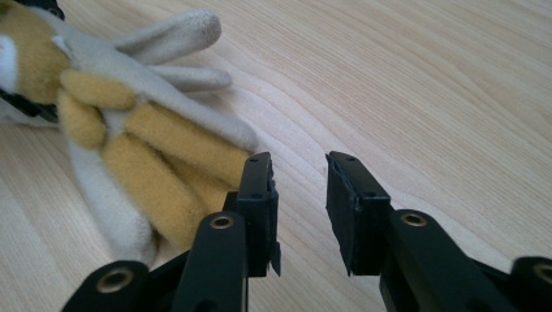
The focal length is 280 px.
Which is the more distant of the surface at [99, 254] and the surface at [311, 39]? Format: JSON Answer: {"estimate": "surface at [311, 39]"}
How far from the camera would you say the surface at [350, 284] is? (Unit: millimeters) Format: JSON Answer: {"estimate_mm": 143}
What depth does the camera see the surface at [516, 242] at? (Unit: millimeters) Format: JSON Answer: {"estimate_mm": 153}
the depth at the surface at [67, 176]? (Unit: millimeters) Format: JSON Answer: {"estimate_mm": 170}
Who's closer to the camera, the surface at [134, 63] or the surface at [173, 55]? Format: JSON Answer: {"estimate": "surface at [134, 63]"}
